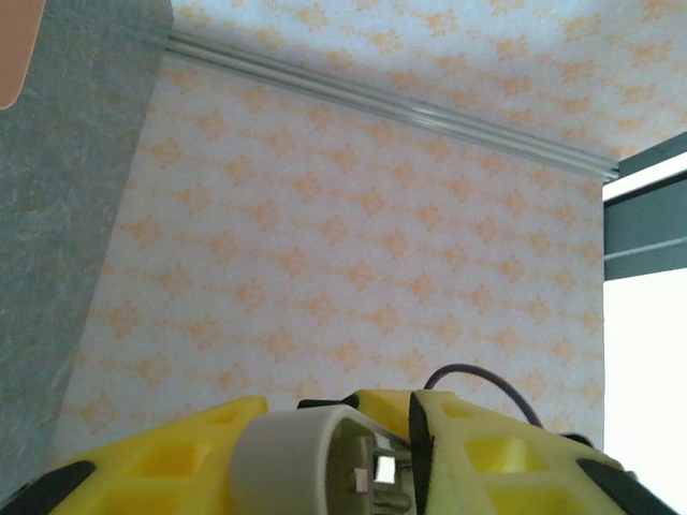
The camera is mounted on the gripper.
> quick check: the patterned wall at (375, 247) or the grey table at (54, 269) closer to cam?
The grey table is the nearer one.
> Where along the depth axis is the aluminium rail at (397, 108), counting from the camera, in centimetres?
It's 81.4 centimetres away.
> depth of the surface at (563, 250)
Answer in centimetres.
88.9 centimetres or so.
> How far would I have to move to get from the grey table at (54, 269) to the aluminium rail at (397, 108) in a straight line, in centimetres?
Around 63.2 centimetres.
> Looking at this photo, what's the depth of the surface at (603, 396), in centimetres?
Estimated at 85.0 centimetres.
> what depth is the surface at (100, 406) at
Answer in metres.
The camera is 0.621 metres from the surface at (100, 406).
